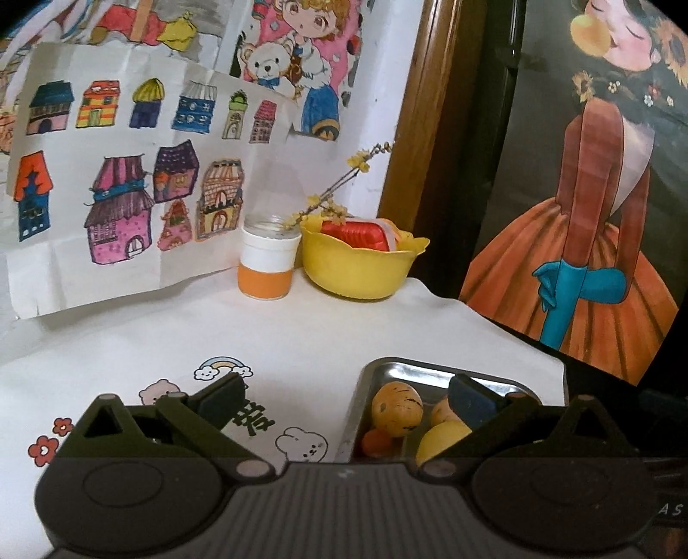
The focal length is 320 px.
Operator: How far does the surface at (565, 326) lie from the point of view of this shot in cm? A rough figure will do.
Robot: 64cm
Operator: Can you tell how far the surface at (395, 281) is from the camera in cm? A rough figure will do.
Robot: 48cm
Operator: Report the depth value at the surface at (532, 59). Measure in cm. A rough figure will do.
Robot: 49cm
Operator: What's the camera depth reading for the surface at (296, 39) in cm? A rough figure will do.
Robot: 33cm
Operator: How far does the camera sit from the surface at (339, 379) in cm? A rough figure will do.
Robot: 32cm
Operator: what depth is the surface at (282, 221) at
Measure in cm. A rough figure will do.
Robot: 42cm
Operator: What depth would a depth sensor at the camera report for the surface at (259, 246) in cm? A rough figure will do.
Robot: 39cm
